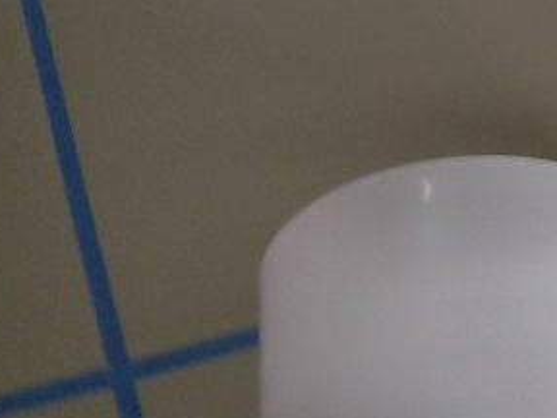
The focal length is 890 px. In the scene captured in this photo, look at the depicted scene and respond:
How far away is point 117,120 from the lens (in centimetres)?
48.6

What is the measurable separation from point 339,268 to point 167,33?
0.408 meters

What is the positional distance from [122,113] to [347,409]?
381 mm

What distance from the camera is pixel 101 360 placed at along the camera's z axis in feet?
1.416

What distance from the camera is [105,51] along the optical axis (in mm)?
502

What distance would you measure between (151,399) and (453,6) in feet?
1.135

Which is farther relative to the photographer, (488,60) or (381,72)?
(488,60)

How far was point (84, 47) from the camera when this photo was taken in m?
0.499

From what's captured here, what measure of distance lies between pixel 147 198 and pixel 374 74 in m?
0.174

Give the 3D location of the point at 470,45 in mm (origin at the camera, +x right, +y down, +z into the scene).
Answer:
(134, -114, 608)

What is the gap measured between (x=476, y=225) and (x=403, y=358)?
22 mm

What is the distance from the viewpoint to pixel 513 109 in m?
0.596

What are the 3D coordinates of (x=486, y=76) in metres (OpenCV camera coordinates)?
(0.142, -0.091, 0.599)

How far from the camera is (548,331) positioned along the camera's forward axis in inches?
4.89

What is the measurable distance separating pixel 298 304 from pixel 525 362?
0.117 ft

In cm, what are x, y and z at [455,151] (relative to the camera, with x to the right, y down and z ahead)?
(11.2, -3.6, 56.1)

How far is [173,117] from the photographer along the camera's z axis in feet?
1.638

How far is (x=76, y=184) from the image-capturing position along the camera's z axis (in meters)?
0.464

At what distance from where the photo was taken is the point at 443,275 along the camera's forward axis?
5.01 inches
